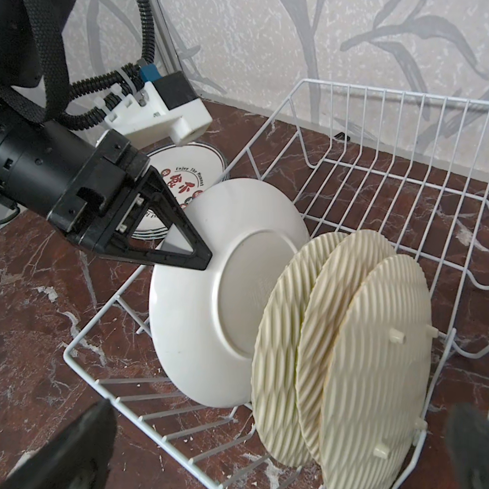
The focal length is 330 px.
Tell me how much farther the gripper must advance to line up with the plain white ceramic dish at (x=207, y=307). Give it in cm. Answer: 15.2 centimeters more.
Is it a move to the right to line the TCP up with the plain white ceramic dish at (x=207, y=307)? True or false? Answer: False.
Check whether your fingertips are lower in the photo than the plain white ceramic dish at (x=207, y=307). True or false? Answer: True.
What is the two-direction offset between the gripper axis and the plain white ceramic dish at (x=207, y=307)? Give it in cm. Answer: Go 5.9 centimeters to the left and 8.8 centimeters down.
